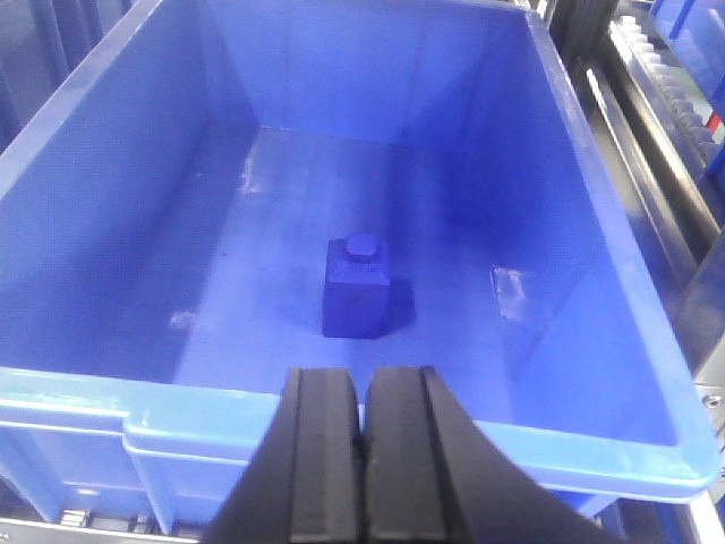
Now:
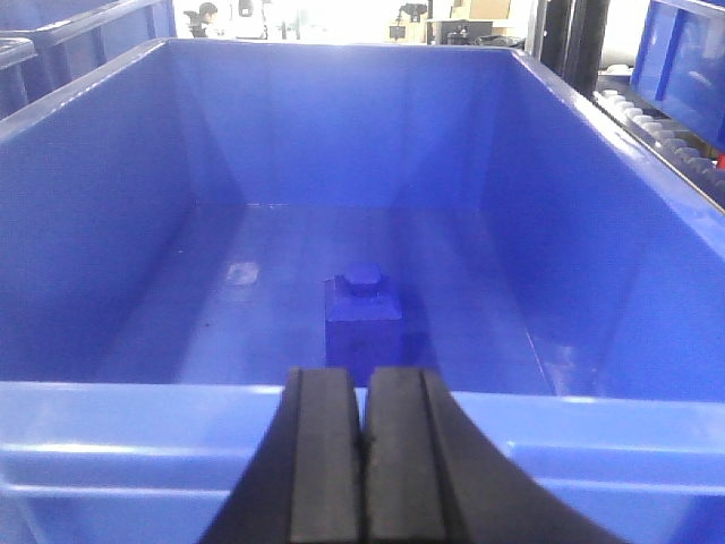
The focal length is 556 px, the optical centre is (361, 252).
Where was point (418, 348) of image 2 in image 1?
[401, 294]
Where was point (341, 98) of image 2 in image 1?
[357, 38]
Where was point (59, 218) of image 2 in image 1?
[106, 171]
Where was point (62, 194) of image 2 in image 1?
[108, 149]
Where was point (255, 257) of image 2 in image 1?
[266, 187]
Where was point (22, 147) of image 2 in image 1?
[79, 118]
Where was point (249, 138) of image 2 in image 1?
[266, 67]
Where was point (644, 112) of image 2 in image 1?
[654, 49]
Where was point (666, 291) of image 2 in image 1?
[592, 310]
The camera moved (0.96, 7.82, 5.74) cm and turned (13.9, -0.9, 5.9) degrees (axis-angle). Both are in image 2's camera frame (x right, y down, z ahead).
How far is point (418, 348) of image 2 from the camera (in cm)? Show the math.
Same point in image 1: (401, 294)
Lens distortion: small
Without the rotation = (401, 294) rotated by (-13.9, 0.9, -5.9) degrees = (424, 430)
Disparity in y = 430 - 348 = 82 px
Pixels from centre = 430 - 252 = 178 px
Depth = (focal length × move down - pixels from centre × move ahead) / disparity = (556 × 7.82 - 178 × 5.74) / 82 = (4347.92 - 1021.72) / 82 = 3326.2 / 82 = 40.6 cm
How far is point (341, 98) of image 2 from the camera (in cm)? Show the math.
Same point in image 1: (357, 38)
Lens distortion: small
Without the rotation = (357, 38) rotated by (-13.9, 0.9, -5.9) degrees = (352, 183)
Disparity in y = 183 - 98 = 85 px
Pixels from centre = 183 - 252 = -69 px
Depth = (focal length × move down - pixels from centre × move ahead) / disparity = (556 × 7.82 - (-69) × 5.74) / 85 = (4347.92 - (-396.06)) / 85 = 4743.98 / 85 = 55.8 cm
